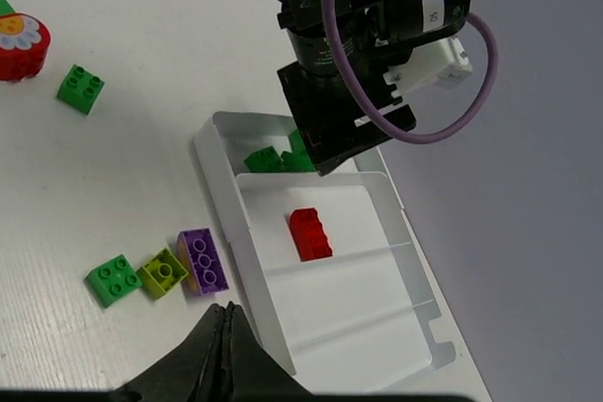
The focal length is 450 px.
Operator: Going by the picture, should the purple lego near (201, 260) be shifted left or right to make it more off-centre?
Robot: left
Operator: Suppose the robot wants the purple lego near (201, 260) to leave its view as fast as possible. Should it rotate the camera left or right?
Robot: right
